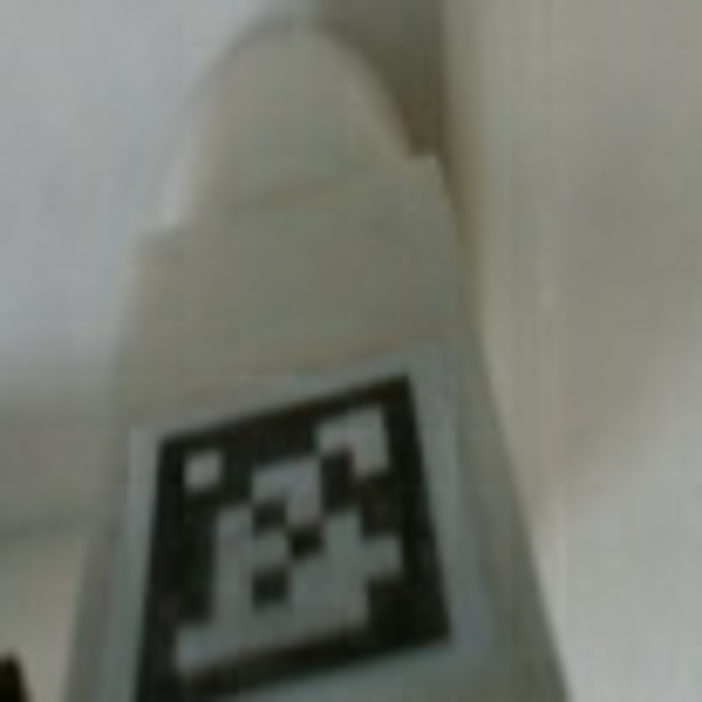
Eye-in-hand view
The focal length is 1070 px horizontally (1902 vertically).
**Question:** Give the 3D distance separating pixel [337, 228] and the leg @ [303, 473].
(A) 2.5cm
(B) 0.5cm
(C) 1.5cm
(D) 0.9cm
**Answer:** A

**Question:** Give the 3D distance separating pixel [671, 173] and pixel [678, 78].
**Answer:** 0.6cm

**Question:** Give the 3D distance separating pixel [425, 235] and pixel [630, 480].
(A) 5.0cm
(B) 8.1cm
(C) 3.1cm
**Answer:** C

